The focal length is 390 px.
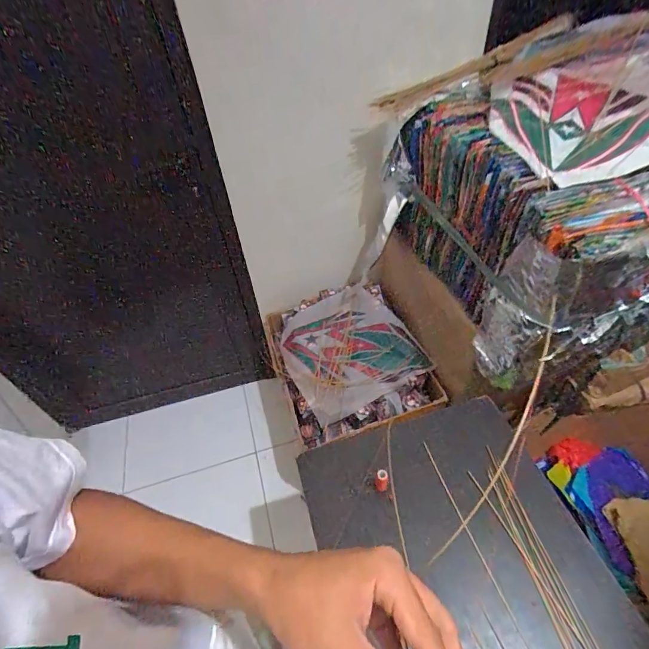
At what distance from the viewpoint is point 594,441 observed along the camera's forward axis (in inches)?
48.73

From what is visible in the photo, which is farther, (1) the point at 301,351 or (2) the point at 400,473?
(1) the point at 301,351

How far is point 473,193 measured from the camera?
0.803 meters

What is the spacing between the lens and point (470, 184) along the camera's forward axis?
2.610ft

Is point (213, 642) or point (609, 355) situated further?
point (609, 355)

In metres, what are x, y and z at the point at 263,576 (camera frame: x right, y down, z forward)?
(-0.042, 0.172, 0.264)

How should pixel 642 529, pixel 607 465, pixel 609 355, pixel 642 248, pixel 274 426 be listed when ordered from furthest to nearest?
pixel 274 426 → pixel 607 465 → pixel 642 529 → pixel 609 355 → pixel 642 248

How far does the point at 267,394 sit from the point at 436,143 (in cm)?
119.0

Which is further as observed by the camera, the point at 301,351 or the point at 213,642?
the point at 301,351

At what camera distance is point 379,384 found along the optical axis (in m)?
1.137

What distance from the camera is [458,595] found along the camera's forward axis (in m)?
0.550

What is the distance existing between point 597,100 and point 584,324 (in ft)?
1.454

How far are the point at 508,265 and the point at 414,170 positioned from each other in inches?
15.35

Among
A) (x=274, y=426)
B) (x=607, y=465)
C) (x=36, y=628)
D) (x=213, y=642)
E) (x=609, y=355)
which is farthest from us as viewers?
(x=274, y=426)

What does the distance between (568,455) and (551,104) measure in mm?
1053

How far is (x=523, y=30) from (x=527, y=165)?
583 millimetres

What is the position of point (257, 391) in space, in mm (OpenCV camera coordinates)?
(-294, 292, 1697)

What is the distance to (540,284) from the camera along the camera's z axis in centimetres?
68.0

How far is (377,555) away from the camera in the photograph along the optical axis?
253 millimetres

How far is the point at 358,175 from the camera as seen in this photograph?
115.3 cm

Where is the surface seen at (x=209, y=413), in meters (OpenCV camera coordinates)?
(-0.491, 0.381, 1.654)

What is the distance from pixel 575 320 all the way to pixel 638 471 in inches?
30.22

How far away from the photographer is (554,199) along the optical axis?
0.634m
